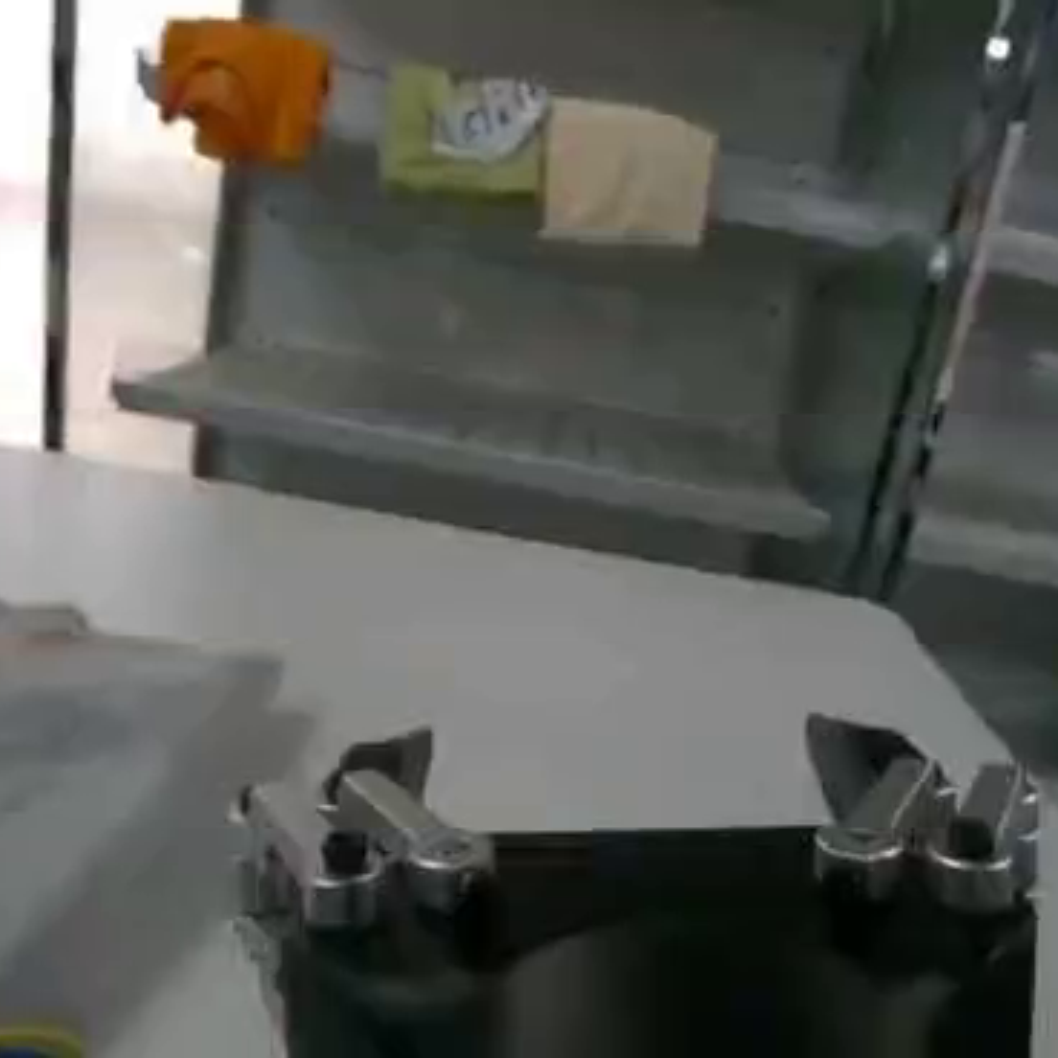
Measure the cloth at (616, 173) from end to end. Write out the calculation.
Physical span ~ 18.3 cm
Opposite edges: (547, 167), (708, 181)
Apparent span = sqrt((708 - 547)**2 + (181 - 167)**2) = 162 px
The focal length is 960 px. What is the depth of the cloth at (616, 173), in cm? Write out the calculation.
Distance = focal length * physical span / apparent span = 960 * 18.3 / 162 = 108.4 cm
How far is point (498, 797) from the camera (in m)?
0.358
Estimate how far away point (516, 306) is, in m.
1.490
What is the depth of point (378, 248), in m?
1.468
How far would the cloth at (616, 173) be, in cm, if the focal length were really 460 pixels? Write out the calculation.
Distance = focal length * physical span / apparent span = 460 * 18.3 / 162 = 52.0 cm
